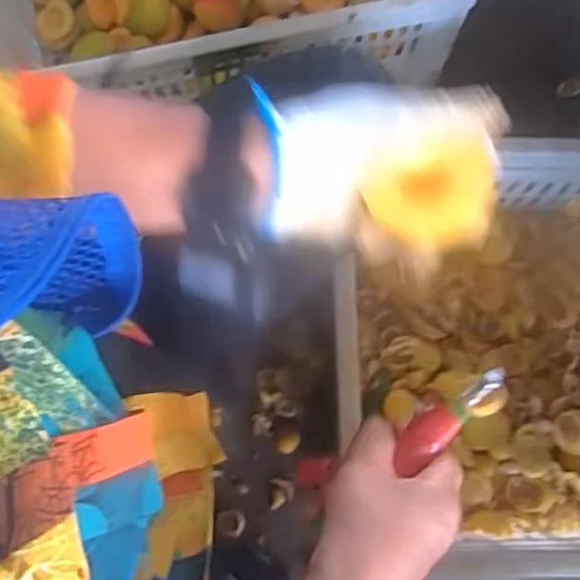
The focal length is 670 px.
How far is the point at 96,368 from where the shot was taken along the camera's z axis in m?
0.32

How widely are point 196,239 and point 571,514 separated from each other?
0.45 m

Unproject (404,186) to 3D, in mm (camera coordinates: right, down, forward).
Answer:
(60, -55, 346)

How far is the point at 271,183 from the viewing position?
32.6 cm

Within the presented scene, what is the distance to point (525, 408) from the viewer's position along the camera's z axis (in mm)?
618

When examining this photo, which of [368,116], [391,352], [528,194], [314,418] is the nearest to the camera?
[368,116]

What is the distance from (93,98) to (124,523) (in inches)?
7.88

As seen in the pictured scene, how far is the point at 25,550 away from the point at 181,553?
159 mm

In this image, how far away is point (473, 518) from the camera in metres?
0.60

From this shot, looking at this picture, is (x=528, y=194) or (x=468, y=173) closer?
(x=468, y=173)

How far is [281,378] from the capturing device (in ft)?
2.62

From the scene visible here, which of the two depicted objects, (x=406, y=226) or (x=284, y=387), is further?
(x=284, y=387)

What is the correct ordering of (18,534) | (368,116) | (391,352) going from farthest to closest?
(391,352), (368,116), (18,534)

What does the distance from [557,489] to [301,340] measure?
0.33 metres

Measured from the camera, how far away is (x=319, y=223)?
35.6cm

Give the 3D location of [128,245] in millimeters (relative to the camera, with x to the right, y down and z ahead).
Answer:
(-74, -21, 303)

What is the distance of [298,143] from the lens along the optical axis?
1.074ft

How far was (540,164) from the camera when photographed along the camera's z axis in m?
0.60

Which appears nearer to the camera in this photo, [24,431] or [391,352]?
[24,431]

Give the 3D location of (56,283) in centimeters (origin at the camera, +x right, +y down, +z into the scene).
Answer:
(-11.0, -0.4, 31.4)

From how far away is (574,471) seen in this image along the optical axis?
2.017ft

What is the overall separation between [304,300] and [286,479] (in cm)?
20.9

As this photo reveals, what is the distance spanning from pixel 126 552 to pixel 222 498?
50.9 centimetres
